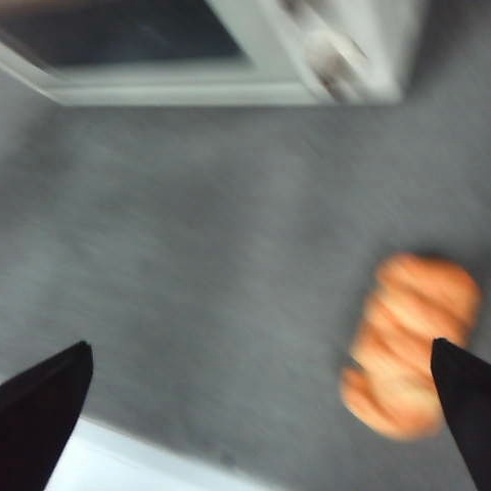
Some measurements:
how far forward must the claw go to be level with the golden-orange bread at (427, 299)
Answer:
13.5 cm
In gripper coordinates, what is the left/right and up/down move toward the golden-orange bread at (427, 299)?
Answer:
9.6 cm to the right / 5.5 cm down
